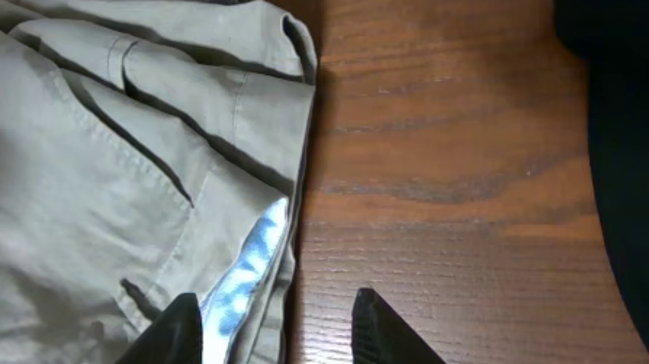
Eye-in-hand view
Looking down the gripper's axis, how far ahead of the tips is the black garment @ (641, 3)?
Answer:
110 mm
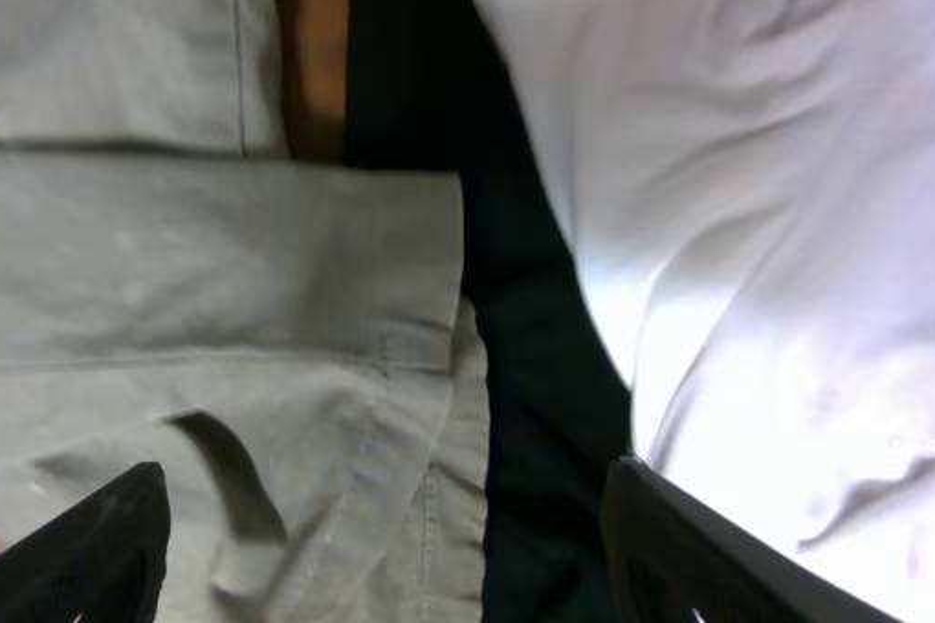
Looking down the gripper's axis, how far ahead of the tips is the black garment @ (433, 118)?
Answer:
101 mm
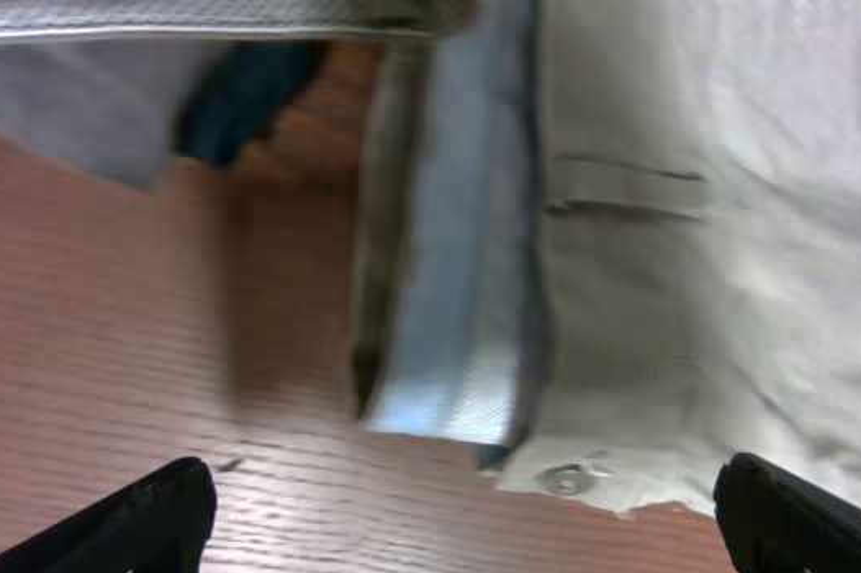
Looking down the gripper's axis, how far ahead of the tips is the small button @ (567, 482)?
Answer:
39 mm
